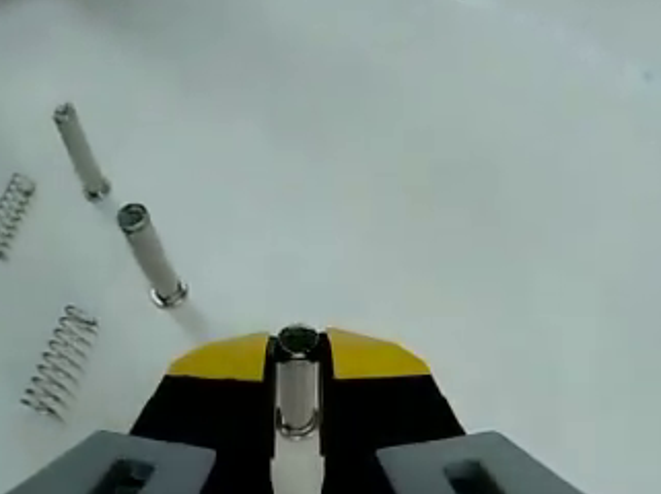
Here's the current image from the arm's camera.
[request] Compute the depth of the spot at pixel (445, 336) in camera coordinates. Reply in plain English.
[reply] The depth is 18.5 centimetres.
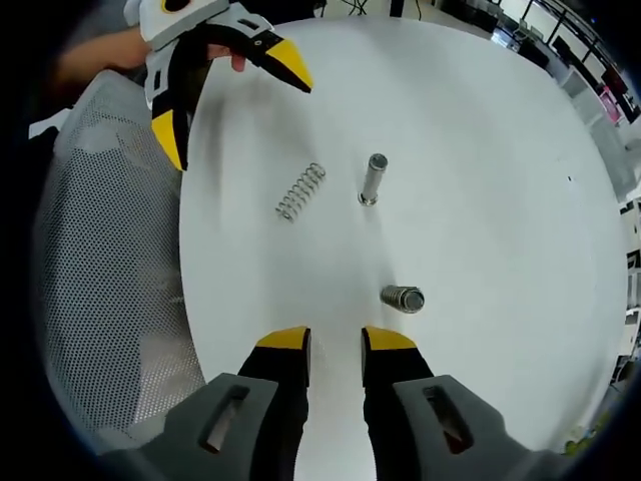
[request] Compute the depth of the spot at pixel (310, 419) in camera coordinates. Reply in plain English.
[reply] The depth is 13.4 centimetres.
